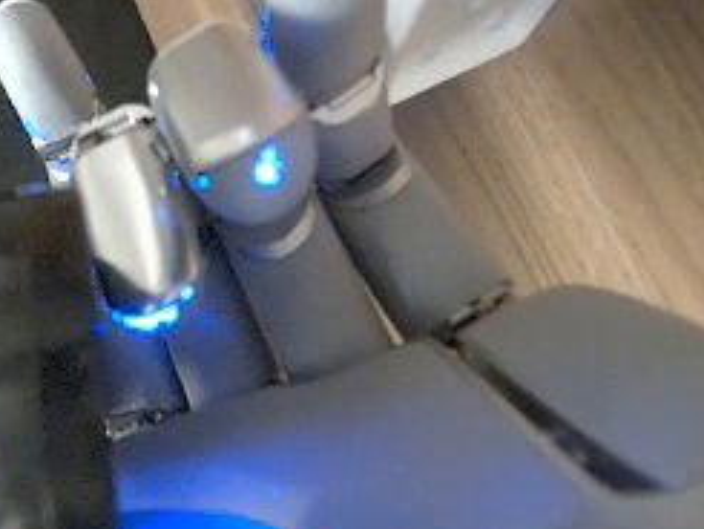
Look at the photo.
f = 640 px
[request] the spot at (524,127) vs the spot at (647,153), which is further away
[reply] The spot at (524,127)
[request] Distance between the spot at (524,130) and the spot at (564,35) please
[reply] 34 mm
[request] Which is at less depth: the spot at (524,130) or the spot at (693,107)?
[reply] The spot at (693,107)
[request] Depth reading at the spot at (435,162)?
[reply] 275 mm
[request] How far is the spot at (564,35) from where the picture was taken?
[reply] 199 mm
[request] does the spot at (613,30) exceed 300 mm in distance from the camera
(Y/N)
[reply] N
